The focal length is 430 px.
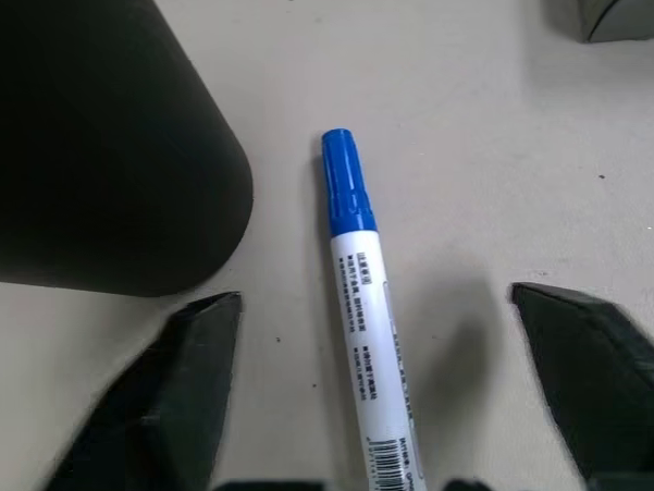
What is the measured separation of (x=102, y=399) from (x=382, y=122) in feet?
0.35

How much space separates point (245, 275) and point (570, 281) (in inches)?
3.63

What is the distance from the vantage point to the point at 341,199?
0.395ft

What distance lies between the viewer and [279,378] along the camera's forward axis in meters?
0.12

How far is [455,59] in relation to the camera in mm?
136

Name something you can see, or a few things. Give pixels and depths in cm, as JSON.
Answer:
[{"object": "blue cap", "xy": [348, 186], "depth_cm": 12.1}]

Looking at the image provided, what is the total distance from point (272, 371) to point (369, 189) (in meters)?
0.06

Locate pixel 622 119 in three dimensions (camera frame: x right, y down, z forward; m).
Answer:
(0.087, -0.037, 0.124)

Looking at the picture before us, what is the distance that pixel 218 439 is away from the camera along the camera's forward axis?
0.08 m

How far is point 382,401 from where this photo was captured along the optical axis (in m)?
0.10

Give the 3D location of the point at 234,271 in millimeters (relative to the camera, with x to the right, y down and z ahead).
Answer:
(-28, 8, 130)

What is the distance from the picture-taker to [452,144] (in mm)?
129

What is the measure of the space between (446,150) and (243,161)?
6.1 centimetres

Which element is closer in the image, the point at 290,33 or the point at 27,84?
the point at 27,84

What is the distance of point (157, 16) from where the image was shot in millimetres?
83

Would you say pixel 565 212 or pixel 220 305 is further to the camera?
pixel 565 212

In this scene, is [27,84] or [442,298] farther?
[442,298]

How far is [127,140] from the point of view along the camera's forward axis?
0.08 m
